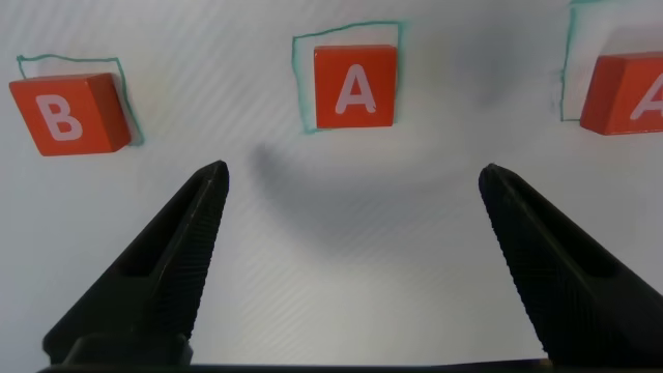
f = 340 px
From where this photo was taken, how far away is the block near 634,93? around 125 millimeters
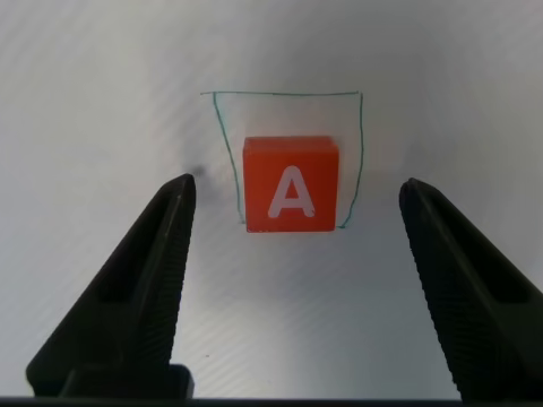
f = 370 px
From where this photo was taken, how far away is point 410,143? around 126 millimeters
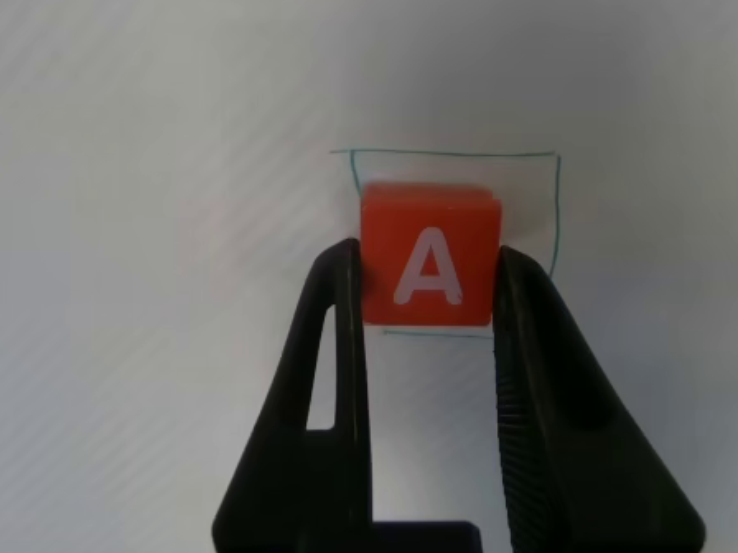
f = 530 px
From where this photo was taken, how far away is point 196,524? around 172 millimeters
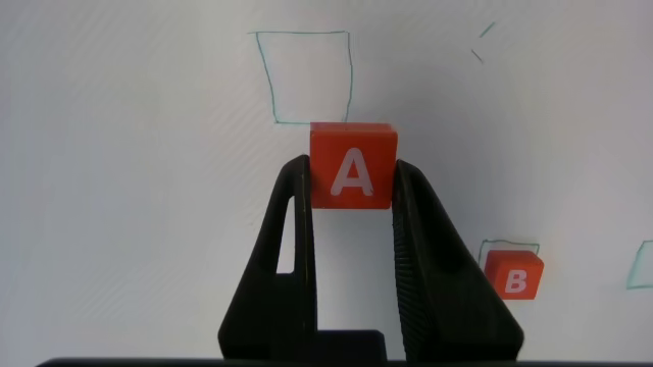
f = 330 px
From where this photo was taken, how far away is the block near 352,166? around 118 millimeters
